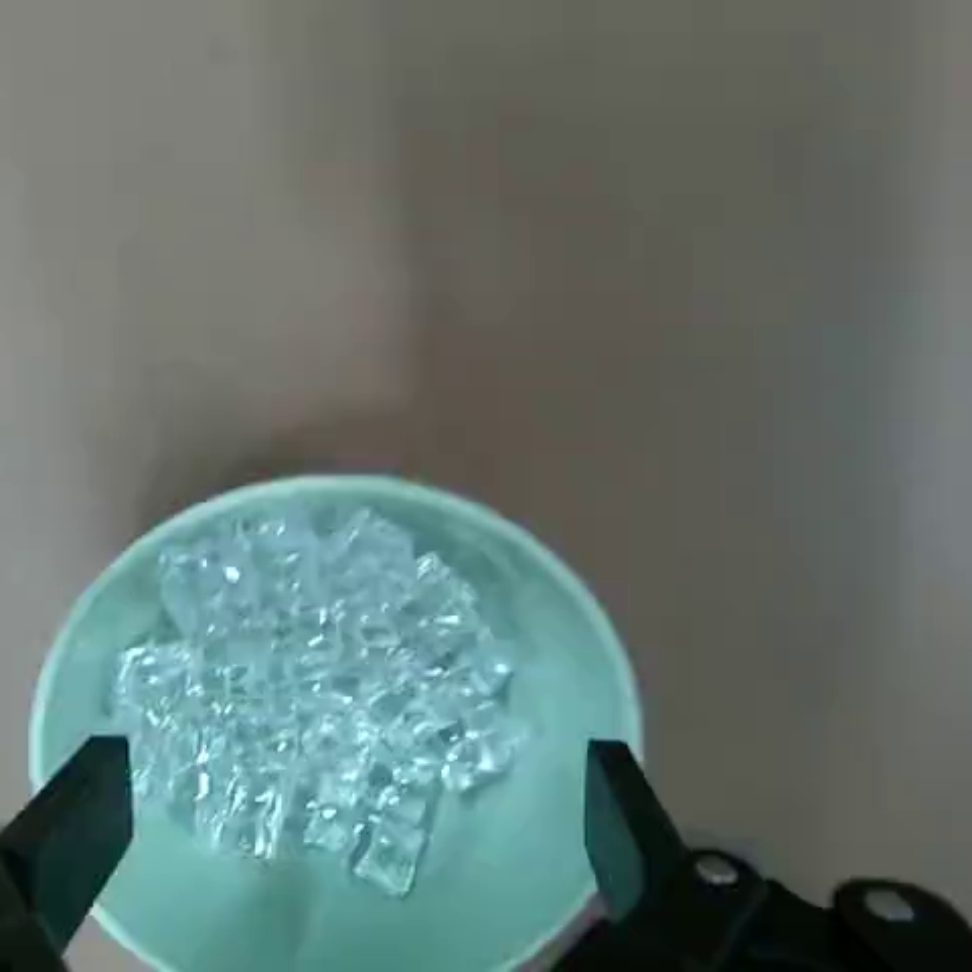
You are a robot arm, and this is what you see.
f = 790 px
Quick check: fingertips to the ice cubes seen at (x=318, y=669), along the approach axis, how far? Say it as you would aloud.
five centimetres

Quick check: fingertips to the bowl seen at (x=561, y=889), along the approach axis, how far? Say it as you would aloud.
two centimetres

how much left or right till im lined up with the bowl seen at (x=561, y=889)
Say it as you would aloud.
four centimetres to the right

